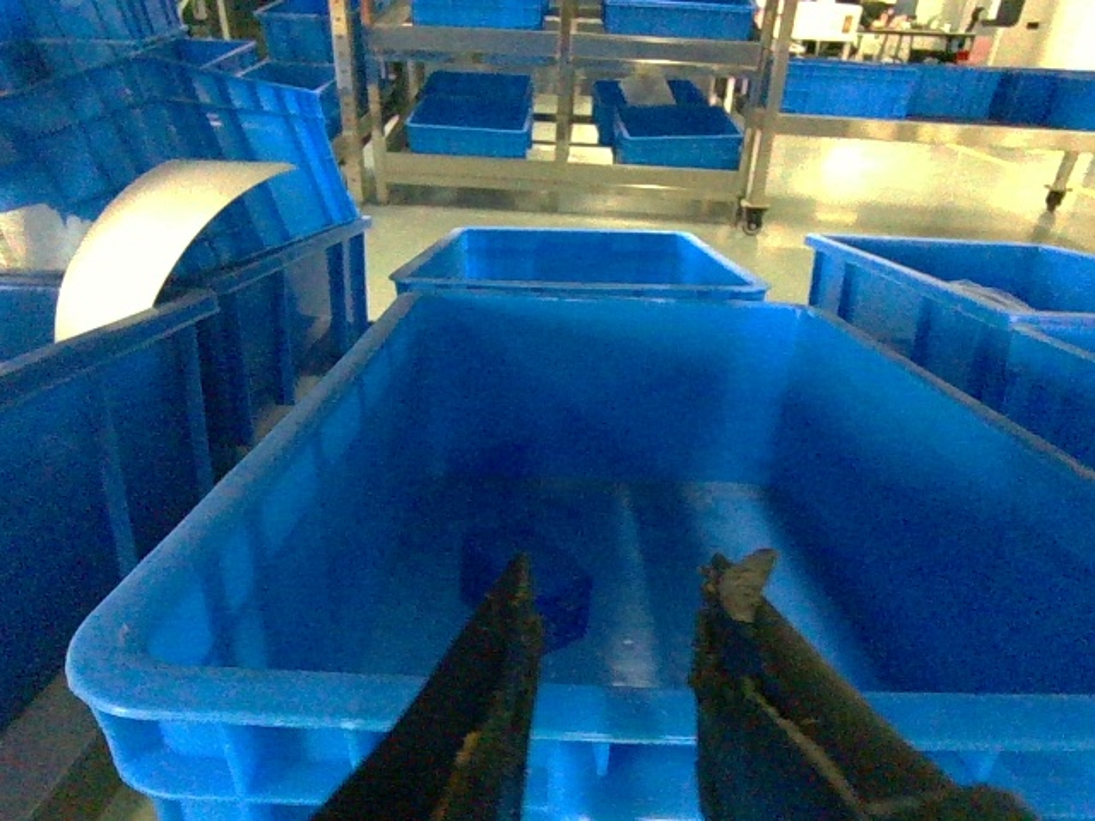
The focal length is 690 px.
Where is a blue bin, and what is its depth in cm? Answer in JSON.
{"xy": [515, 260], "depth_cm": 96.3}
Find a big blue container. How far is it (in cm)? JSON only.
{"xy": [929, 298], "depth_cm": 63.8}
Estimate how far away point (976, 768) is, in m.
0.152
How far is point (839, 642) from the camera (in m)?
0.408
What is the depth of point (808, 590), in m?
0.454
